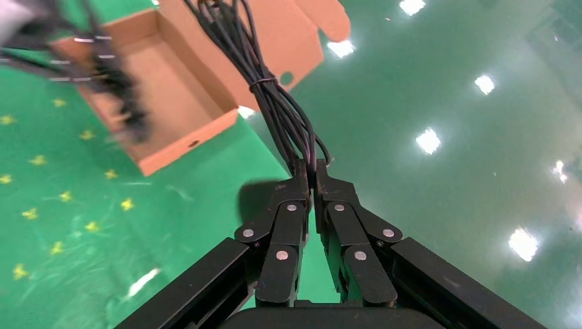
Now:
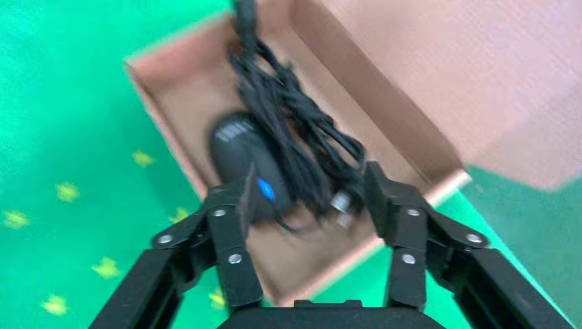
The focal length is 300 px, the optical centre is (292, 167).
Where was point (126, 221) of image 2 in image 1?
[18, 111]
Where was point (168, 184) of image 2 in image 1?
[45, 90]
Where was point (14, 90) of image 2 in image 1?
out of view
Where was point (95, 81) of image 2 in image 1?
out of view
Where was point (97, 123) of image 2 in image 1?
out of view
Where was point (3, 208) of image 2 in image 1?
out of view
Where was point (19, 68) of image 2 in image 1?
out of view
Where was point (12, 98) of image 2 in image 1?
out of view
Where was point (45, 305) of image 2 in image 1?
out of view
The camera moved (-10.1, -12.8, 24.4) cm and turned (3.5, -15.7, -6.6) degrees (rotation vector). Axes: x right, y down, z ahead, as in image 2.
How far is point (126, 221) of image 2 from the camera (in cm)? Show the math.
Match in image 1: (18, 111)
Lens distortion: small
Without the rotation = (18, 111) rotated by (-3.5, 15.7, 6.6) degrees = (148, 116)
Disparity in y = 116 − 221 = -105 px
Pixels from centre = 116 − 167 = -51 px
Depth = (focal length × move down − pixels from centre × move ahead) ÷ disparity = (300 × (-12.8) − (-51) × 24.4) ÷ (-105) = (-3840 − (-1244.4)) ÷ (-105) = -2595.6 ÷ (-105) = 24.7 cm
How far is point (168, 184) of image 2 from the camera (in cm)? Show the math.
Match in image 1: (45, 90)
Lens distortion: small
Without the rotation = (45, 90) rotated by (-3.5, 15.7, 6.6) degrees = (169, 101)
Disparity in y = 101 − 184 = -83 px
Pixels from centre = 101 − 167 = -66 px
Depth = (focal length × move down − pixels from centre × move ahead) ÷ disparity = (300 × (-12.8) − (-66) × 24.4) ÷ (-83) = (-3840 − (-1610.4)) ÷ (-83) = -2229.6 ÷ (-83) = 26.9 cm
